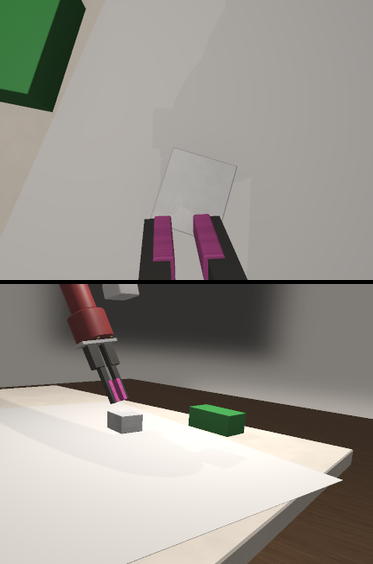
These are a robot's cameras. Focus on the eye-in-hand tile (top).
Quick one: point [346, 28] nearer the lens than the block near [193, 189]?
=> No
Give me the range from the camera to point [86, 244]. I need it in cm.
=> Close to 21.2 centimetres.
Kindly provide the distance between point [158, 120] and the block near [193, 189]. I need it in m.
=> The distance is about 0.068 metres.
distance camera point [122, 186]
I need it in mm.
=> Close to 221 millimetres.
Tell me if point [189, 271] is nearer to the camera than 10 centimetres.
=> No
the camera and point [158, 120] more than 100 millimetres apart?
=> Yes
